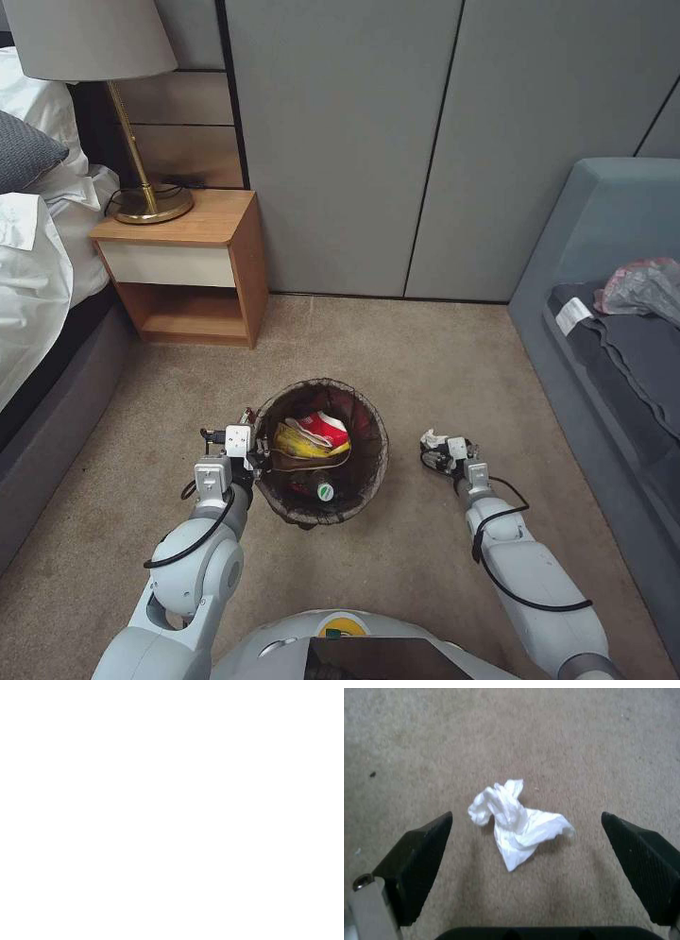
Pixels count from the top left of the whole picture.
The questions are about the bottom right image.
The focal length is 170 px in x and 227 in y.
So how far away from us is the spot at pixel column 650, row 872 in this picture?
It's 0.082 metres away.
